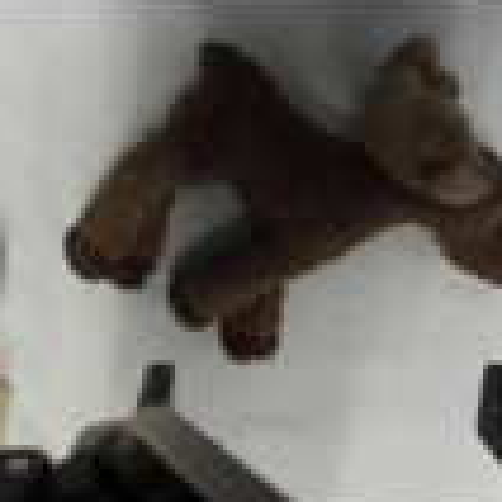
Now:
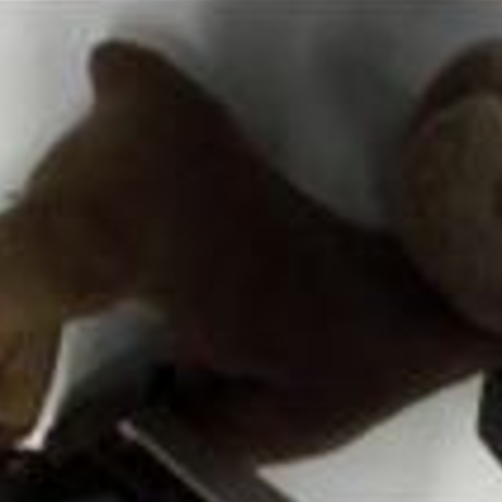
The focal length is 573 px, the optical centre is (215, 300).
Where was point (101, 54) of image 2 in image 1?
[205, 48]
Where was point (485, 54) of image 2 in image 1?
[415, 43]
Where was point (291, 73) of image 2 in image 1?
[303, 52]
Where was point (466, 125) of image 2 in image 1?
[394, 80]
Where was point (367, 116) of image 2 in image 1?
[347, 76]
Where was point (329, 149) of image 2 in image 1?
[325, 96]
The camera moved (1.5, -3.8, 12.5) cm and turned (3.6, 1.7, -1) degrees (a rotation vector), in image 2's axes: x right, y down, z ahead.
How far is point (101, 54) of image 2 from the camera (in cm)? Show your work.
Same point in image 1: (205, 48)
Lens distortion: small
Corrected for the turn = (205, 48) rotated by (-3.6, -1.7, 1) degrees = (192, 89)
Disparity in x = 192 − 101 = 91 px
Pixels from centre = 192 − 215 = -23 px
Depth = (focal length × move right − pixels from centre × move ahead) / disparity = (573 × 1.5 − (-23) × 12.5) / 91 = (859.5 − (-287.5)) / 91 = 1147 / 91 = 12.6 cm
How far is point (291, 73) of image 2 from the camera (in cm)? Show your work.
Same point in image 1: (303, 52)
Lens distortion: small
Corrected for the turn = (303, 52) rotated by (-3.6, -1.7, 1) degrees = (288, 96)
Disparity in y = 96 − 73 = 23 px
Pixels from centre = 96 − 300 = -204 px
Depth = (focal length × move down − pixels from centre × move ahead) / disparity = (573 × (-3.8) − (-204) × 12.5) / 23 = (-2177.4 − (-2550)) / 23 = 372.6 / 23 = 16.2 cm
